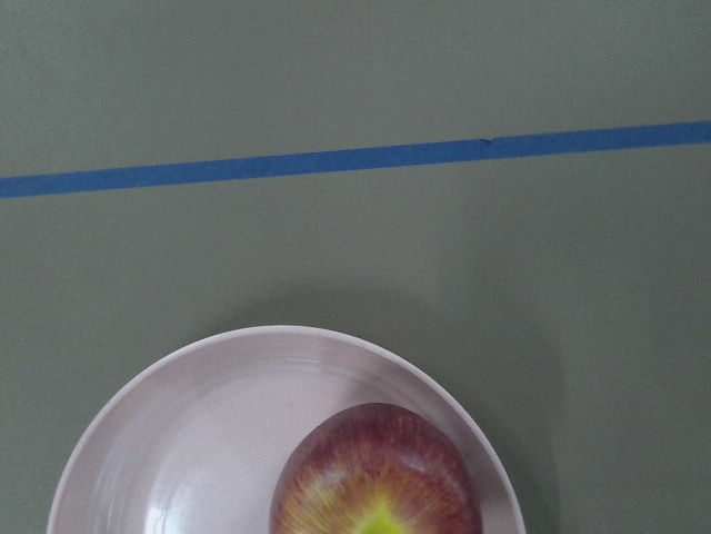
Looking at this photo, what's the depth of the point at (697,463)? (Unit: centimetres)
about 23 centimetres
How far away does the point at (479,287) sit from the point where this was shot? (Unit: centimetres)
about 24 centimetres
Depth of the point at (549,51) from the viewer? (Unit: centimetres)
about 24 centimetres
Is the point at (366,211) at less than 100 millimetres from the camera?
no
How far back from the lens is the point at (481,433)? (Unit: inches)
about 8 inches
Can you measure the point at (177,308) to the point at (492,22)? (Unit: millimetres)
about 201 millimetres
